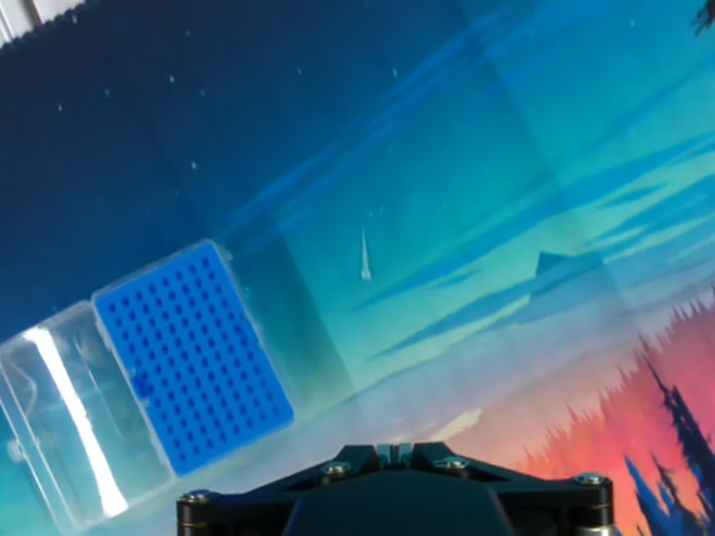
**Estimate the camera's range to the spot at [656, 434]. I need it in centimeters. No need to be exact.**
I'd estimate 43 centimeters.

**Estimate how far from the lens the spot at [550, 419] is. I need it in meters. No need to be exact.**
The camera is 0.43 meters from the spot at [550, 419].

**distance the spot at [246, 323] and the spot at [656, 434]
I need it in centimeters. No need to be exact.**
Approximately 27 centimeters.

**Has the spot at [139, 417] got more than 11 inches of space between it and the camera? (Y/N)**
Y

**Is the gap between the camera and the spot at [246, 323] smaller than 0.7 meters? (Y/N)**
Y

